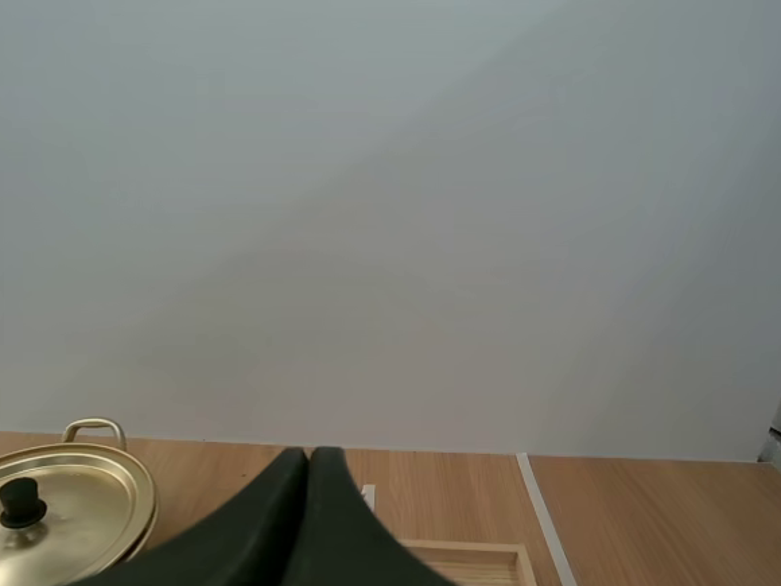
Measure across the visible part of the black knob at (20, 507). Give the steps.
Actual span: about 3.4 cm
Endpoints: (9, 481), (28, 525)
Apparent span = sqrt((28 - 9)^2 + (525 - 481)^2) = 48 px
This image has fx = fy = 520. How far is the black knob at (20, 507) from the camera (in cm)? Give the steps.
Depth = focal length * actual span / apparent span = 520 * 3.4 / 48 = 36.8 cm
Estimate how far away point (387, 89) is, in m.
0.427
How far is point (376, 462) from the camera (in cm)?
55.6
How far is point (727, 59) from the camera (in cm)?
40.9
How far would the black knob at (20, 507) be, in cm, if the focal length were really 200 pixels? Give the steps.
Depth = focal length * actual span / apparent span = 200 * 3.4 / 48 = 14.2 cm
